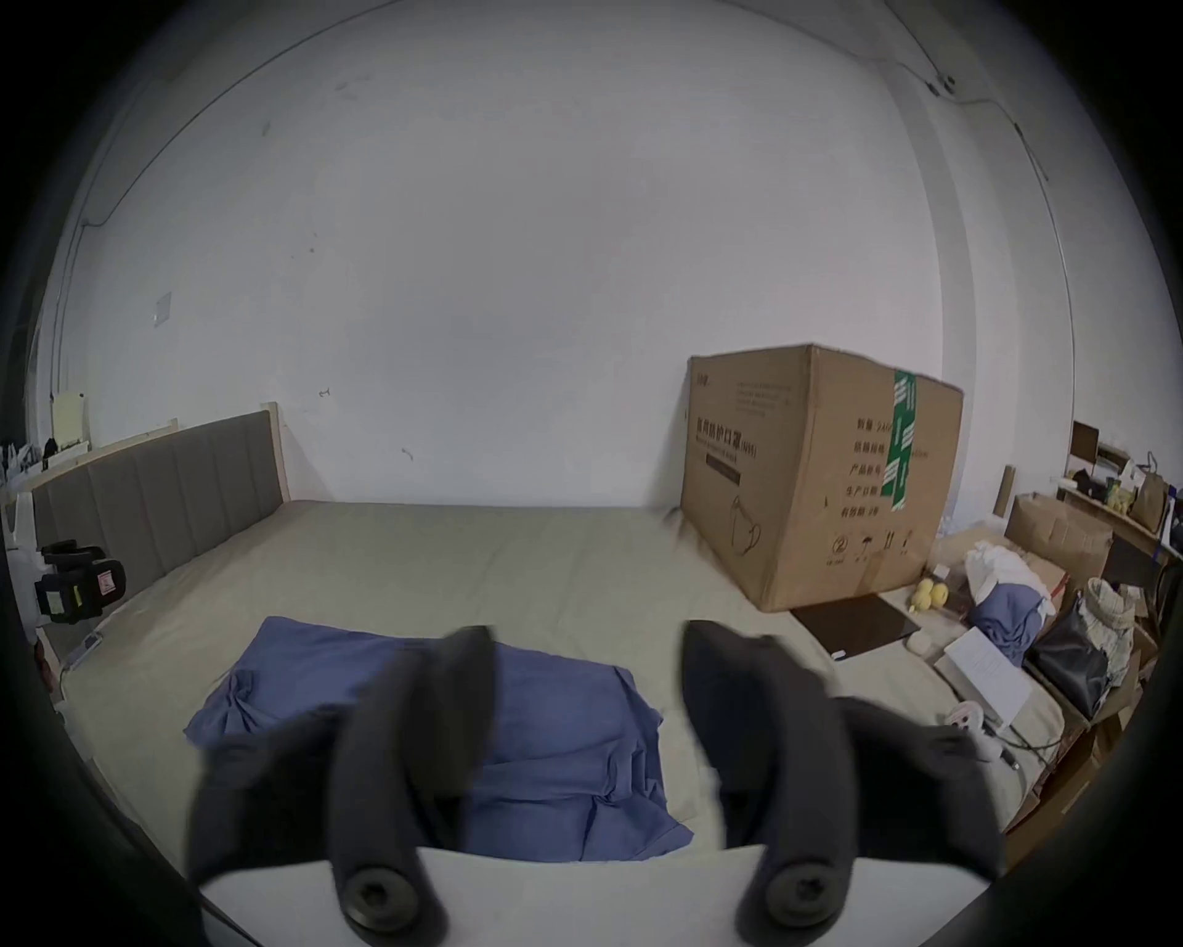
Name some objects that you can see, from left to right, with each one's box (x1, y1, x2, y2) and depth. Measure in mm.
large cardboard box: [681, 345, 962, 611]; 522 mm
dark brown flat board: [792, 595, 919, 660]; 513 mm

